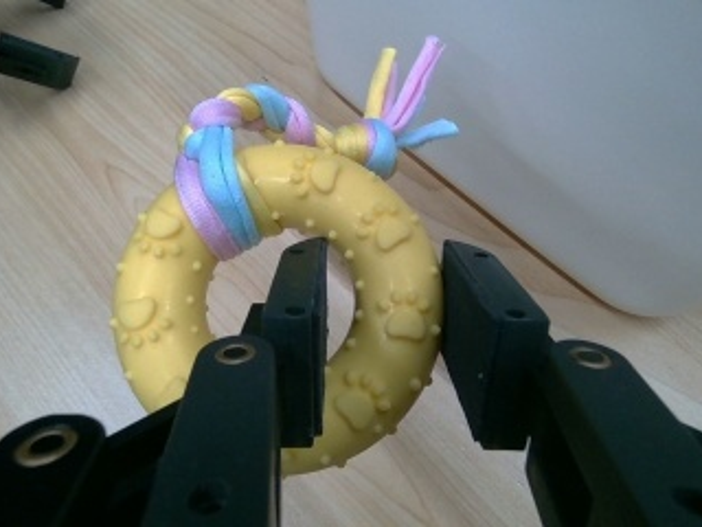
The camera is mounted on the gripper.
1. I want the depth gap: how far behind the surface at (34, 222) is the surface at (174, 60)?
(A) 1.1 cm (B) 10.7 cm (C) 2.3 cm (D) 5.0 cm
(D) 5.0 cm
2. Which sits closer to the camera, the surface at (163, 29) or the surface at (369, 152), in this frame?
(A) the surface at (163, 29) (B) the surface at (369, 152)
(B) the surface at (369, 152)
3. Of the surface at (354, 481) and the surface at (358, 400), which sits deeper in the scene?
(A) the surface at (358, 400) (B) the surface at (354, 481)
(B) the surface at (354, 481)
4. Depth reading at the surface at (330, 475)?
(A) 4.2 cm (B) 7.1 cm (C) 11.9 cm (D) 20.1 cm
(D) 20.1 cm
